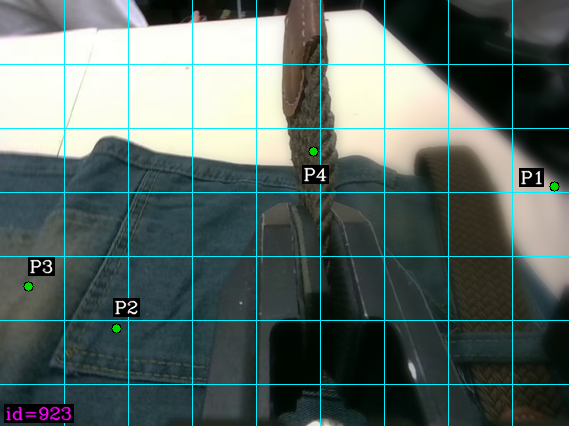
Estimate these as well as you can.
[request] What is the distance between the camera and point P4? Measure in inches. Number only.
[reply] 3.6
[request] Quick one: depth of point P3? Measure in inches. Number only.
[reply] 8.0
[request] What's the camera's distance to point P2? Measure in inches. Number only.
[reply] 7.4
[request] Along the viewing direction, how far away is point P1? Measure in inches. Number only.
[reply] 10.8
